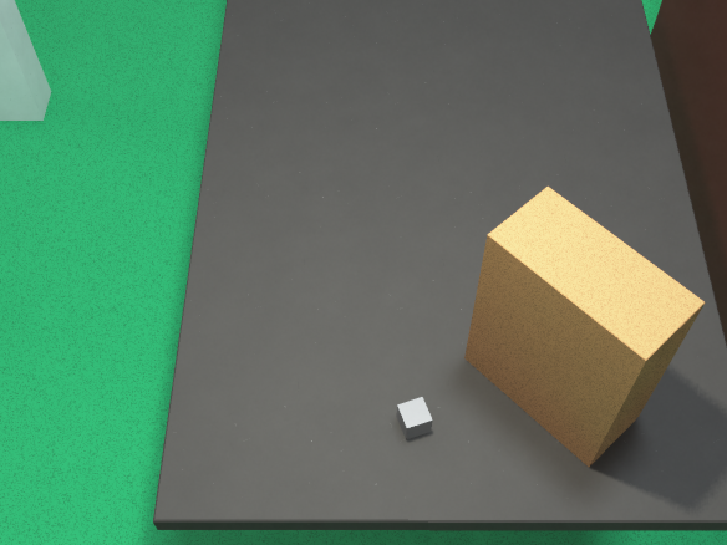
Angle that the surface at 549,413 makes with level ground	90°
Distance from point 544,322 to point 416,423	19.5 cm
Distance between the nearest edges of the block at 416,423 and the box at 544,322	8.3 cm
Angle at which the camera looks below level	55°
